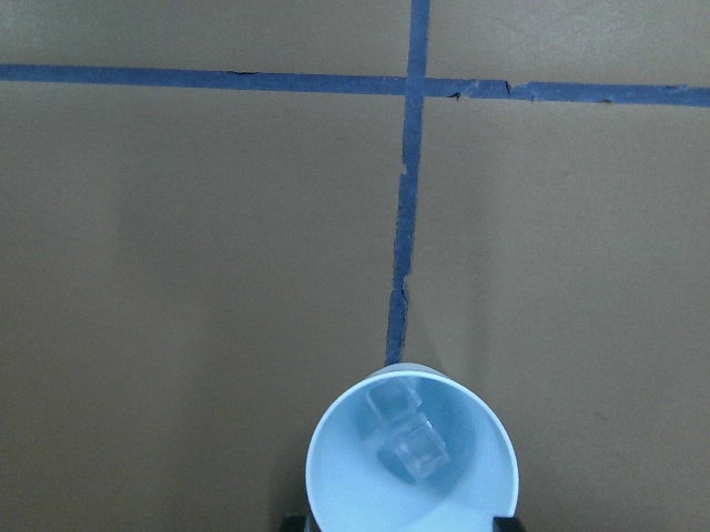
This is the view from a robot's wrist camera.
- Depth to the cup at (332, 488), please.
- About 8.2 inches
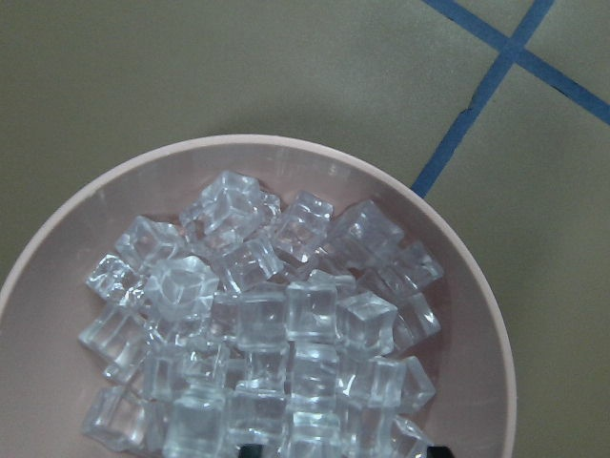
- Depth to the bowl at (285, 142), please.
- About 6.4 inches
